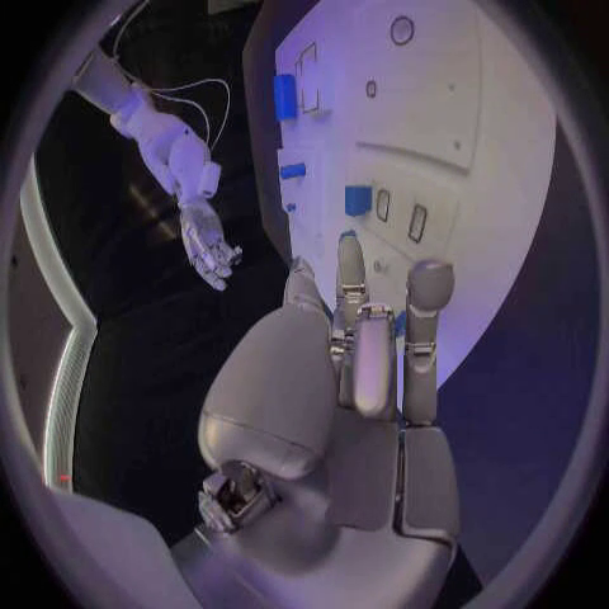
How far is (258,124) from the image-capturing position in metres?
0.367

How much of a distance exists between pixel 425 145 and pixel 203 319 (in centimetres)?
97.9

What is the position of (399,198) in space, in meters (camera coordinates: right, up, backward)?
(0.076, 0.070, -0.122)

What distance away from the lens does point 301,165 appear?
0.223 meters

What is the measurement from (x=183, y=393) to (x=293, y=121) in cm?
79.8

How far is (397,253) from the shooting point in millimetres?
150

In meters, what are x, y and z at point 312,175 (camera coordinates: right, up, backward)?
(0.007, 0.151, -0.228)

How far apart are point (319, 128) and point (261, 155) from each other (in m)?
0.322

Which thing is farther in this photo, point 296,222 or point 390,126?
point 296,222

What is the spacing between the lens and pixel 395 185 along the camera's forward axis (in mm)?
121

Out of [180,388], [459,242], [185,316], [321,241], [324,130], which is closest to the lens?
[459,242]

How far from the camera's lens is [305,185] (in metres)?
0.253

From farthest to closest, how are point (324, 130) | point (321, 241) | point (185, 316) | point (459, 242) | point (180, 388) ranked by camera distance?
1. point (185, 316)
2. point (180, 388)
3. point (321, 241)
4. point (324, 130)
5. point (459, 242)

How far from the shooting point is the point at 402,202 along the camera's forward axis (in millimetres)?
120

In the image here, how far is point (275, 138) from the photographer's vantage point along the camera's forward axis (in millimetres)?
301

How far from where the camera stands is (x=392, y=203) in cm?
12.9

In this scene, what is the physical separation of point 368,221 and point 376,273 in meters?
0.050

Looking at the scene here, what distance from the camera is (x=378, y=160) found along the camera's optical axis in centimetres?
12.8

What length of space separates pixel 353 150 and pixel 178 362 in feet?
2.929

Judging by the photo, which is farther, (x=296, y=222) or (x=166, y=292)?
(x=166, y=292)

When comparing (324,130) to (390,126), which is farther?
(324,130)

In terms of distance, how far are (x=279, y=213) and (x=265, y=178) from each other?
0.370ft

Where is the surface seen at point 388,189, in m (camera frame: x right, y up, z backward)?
(0.070, 0.080, -0.128)
